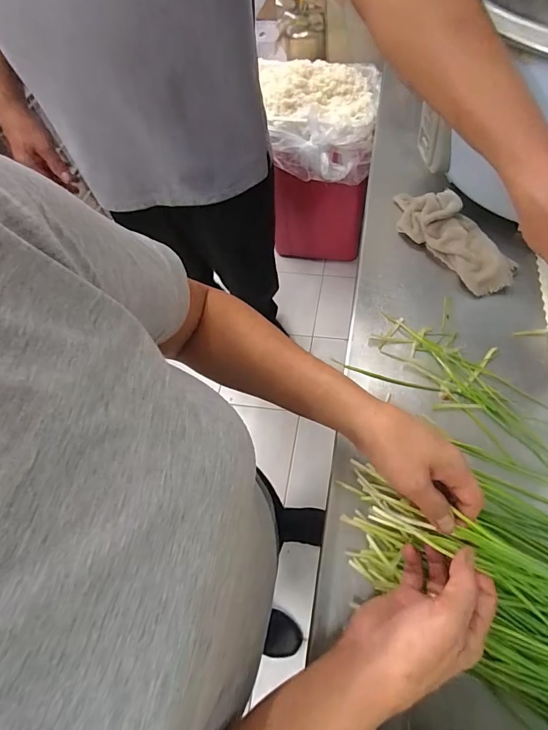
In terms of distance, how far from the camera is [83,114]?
0.59m

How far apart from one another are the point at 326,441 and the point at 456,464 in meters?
1.00

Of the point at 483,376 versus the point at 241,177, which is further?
the point at 241,177

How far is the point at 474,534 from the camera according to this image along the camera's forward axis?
309 mm

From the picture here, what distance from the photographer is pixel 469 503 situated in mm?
302

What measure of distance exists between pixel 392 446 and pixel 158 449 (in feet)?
0.56

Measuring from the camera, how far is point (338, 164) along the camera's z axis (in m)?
1.04

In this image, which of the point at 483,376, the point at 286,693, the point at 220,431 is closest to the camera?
the point at 220,431

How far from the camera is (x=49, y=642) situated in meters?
0.17

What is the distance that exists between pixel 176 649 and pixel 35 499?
0.09m

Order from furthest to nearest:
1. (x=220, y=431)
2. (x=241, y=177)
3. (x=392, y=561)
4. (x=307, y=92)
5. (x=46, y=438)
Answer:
1. (x=307, y=92)
2. (x=241, y=177)
3. (x=392, y=561)
4. (x=220, y=431)
5. (x=46, y=438)

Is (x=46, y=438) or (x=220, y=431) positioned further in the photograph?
(x=220, y=431)

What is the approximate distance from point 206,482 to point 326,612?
0.793 feet

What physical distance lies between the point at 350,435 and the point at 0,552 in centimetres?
21.8

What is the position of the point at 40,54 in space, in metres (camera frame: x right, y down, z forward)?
(-0.306, -0.430, 0.523)

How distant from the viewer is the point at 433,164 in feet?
1.75

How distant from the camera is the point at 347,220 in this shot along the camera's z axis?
1289 mm

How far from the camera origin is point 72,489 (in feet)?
0.63

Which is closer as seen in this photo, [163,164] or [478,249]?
[478,249]

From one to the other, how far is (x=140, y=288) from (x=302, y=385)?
0.15 metres

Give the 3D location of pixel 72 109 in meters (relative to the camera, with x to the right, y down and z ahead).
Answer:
(-0.294, -0.398, 0.589)

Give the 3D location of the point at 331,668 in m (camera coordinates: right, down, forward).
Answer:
(0.044, 0.191, 0.273)

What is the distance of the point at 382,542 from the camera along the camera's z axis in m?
0.38
